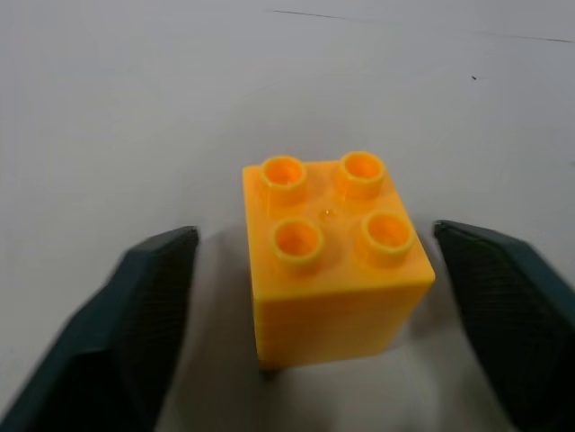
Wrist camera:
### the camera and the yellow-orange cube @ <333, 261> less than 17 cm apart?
yes

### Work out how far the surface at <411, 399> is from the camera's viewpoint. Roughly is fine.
The depth is 9 cm.

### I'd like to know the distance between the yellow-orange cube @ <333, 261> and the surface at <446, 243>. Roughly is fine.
Estimated: 4 cm.

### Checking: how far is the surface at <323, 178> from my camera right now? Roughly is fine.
9 cm.

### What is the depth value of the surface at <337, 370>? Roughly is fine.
Maybe 9 cm.

